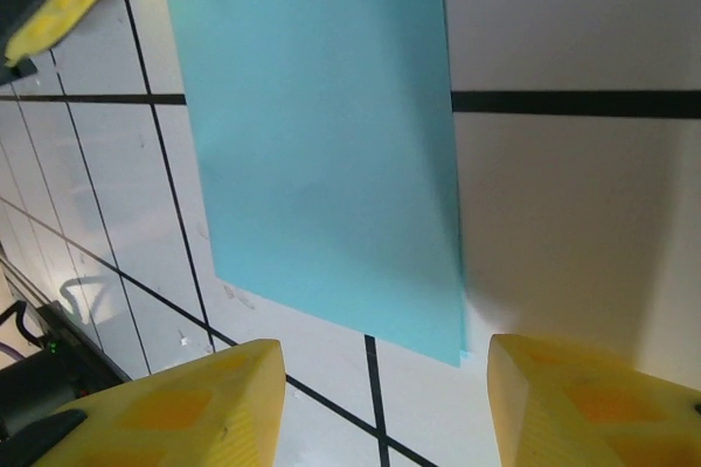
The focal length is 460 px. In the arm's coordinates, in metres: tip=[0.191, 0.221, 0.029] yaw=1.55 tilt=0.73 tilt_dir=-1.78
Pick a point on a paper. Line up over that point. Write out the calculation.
Paper: at (321, 130)
Going straight down, the gripper lands at: (439, 318)
Error right in the image ≈ -0.035 m
Error up in the image ≈ 0.040 m
Image right, in the arm's axes = (cos(yaw), sin(yaw)) = (cos(1.55), sin(1.55)) = (0.021, 1.000)
Image up, in the arm's axes = (-sin(yaw), cos(yaw)) = (-1.000, 0.021)
Move = error right × image right + error up × image up = -0.035 × (0.021, 1.000) + 0.040 × (-1.000, 0.021) = (-0.041, -0.034) m
Goal = tip + move = (0.191, 0.221) + (-0.041, -0.034) = (0.150, 0.187) m
Length of the move = √((-0.041)² + (-0.034)²) = 0.053 m
Already lined up (within 0.02 m)? 0.053 ≥ 0.02, so no
